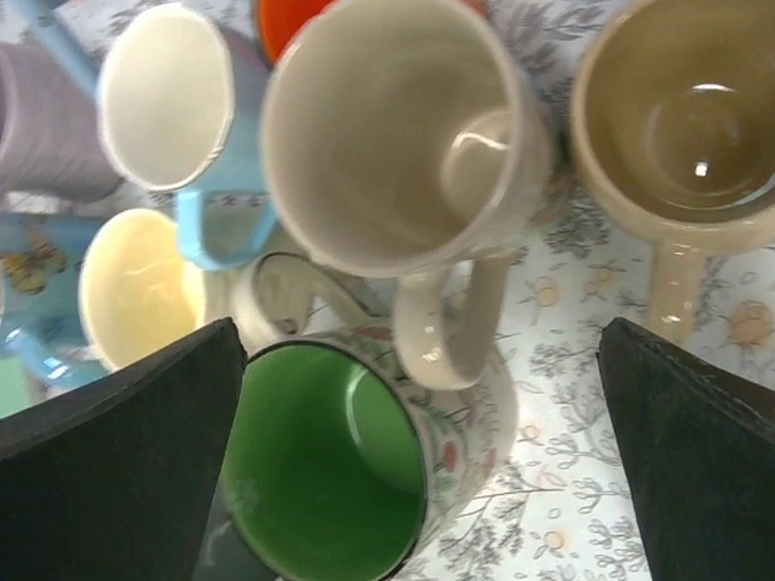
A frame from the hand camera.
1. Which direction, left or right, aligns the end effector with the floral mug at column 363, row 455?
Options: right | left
left
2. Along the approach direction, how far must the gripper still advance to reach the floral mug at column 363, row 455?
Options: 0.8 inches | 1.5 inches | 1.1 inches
1.5 inches
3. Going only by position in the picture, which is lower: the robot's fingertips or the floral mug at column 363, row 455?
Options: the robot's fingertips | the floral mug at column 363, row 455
the floral mug at column 363, row 455
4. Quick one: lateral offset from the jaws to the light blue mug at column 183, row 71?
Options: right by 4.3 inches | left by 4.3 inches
left by 4.3 inches
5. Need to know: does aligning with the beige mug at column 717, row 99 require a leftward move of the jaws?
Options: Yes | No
No
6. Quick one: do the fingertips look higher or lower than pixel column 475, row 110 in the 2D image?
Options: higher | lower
lower
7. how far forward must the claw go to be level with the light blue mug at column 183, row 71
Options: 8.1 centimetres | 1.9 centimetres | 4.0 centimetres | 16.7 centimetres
16.7 centimetres
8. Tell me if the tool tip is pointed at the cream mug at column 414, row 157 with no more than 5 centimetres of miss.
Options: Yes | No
No
